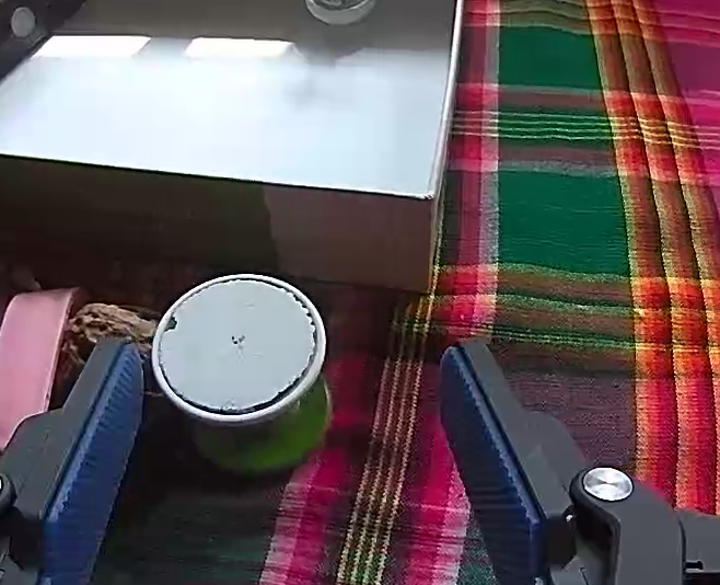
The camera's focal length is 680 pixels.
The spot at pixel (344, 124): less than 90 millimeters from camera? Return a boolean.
False
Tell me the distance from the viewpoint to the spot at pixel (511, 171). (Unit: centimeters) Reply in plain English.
The spot at pixel (511, 171) has a depth from the camera of 19.2 centimeters.
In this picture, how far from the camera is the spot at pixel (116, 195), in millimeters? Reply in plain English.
Looking through the camera, the spot at pixel (116, 195) is about 160 millimeters away.
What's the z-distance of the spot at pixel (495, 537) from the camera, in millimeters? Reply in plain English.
The spot at pixel (495, 537) lies at roughly 93 millimeters from the camera.
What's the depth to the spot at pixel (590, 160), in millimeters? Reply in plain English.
Looking through the camera, the spot at pixel (590, 160) is about 192 millimeters away.
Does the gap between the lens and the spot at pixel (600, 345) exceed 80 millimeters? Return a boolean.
True
